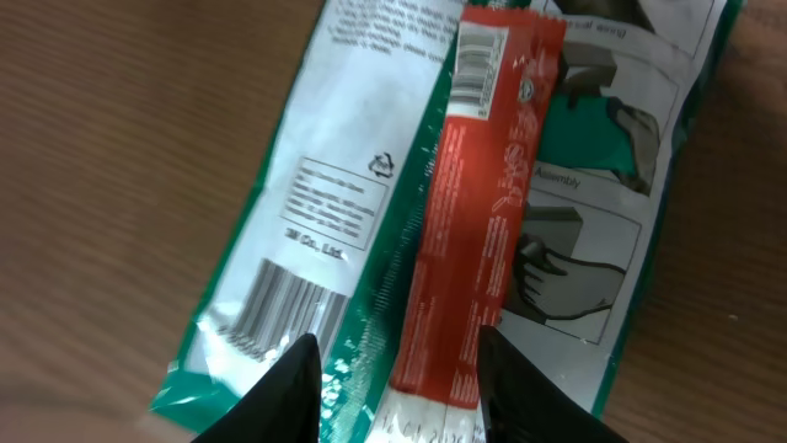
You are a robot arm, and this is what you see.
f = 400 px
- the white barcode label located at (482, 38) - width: 1.3 centimeters
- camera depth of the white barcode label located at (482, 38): 12.7 centimeters
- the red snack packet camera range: 12.5 centimeters
